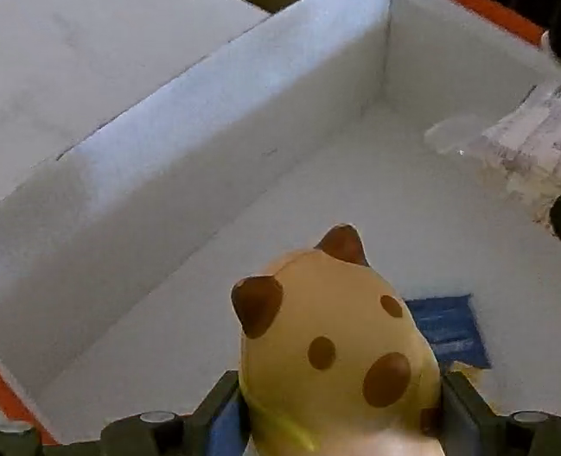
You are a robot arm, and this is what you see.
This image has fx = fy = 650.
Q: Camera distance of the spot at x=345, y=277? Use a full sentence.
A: The spot at x=345, y=277 sits 4.9 in from the camera.
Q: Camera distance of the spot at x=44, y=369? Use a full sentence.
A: The spot at x=44, y=369 sits 11.1 in from the camera.
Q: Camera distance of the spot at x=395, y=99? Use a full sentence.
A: The spot at x=395, y=99 sits 15.2 in from the camera.
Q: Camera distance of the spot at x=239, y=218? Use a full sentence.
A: The spot at x=239, y=218 sits 13.6 in from the camera.
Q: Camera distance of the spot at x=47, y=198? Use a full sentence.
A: The spot at x=47, y=198 sits 9.3 in from the camera.
